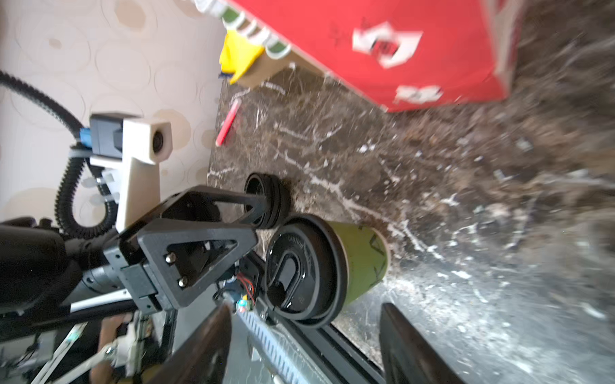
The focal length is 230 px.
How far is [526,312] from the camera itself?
0.179 metres

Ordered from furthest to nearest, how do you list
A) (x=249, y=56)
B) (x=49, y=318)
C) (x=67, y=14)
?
(x=67, y=14)
(x=249, y=56)
(x=49, y=318)

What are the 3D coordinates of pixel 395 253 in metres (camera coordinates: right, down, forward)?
(0.096, 0.062, 0.253)

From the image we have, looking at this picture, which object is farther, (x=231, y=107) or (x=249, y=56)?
(x=231, y=107)

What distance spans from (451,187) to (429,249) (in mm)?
60

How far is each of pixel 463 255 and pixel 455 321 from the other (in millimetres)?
56

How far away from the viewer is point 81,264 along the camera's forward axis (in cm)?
19.5

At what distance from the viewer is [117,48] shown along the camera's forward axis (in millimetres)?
513

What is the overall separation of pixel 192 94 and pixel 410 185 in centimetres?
64.0

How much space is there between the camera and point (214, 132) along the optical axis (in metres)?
0.635

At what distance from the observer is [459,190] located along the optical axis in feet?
0.703

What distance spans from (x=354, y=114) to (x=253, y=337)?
40.3cm

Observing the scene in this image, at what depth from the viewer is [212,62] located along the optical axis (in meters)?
0.653

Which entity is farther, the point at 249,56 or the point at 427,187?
the point at 249,56

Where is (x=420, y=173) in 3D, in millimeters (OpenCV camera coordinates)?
(117, -18, 240)

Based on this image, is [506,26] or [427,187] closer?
[506,26]

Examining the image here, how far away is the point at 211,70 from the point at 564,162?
2.445 feet

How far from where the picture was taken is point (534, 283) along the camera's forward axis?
0.177m

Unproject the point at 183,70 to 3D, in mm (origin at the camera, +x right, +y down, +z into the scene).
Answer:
(-339, -310, 610)

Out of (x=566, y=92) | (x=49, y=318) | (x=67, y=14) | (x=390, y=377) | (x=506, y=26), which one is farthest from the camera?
(x=67, y=14)

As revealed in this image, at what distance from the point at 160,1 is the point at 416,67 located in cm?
68.4

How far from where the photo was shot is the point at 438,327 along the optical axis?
0.220 meters

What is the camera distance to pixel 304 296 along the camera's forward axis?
180 mm
